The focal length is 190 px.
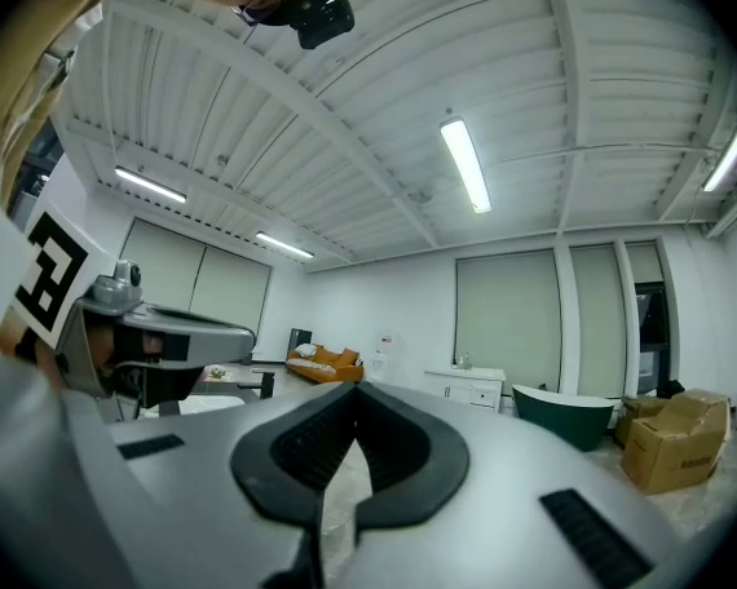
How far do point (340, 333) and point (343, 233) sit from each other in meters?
2.150

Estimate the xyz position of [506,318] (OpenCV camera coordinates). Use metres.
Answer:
(1.988, 0.353, 2.510)

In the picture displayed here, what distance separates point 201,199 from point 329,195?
2.339 m

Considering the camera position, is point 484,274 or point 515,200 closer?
point 515,200

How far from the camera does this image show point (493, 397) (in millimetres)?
1901

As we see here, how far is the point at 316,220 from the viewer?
299.4 cm

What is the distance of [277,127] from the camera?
4.521ft

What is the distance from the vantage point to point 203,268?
358.9 cm

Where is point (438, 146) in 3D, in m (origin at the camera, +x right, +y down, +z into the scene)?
(0.669, -1.366, 1.501)

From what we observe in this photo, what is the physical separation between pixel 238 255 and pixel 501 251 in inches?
214.09

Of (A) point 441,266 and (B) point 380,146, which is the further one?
(A) point 441,266

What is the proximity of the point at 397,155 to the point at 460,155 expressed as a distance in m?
0.680

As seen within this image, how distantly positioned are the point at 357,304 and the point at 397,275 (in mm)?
1065

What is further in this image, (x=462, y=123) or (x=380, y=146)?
(x=380, y=146)

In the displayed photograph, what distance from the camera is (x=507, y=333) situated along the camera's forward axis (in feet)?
8.035

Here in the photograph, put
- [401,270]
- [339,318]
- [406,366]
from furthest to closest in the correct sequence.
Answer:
[339,318], [401,270], [406,366]

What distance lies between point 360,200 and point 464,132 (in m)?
1.619

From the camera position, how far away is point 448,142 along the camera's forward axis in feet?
3.793

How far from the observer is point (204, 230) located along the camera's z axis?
3.348m

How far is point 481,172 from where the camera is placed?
1363 mm

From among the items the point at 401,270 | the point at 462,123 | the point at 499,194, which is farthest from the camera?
the point at 401,270

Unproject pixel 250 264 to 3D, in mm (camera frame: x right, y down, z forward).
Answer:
(-2956, -752, 4382)

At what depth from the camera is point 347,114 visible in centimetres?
127.9
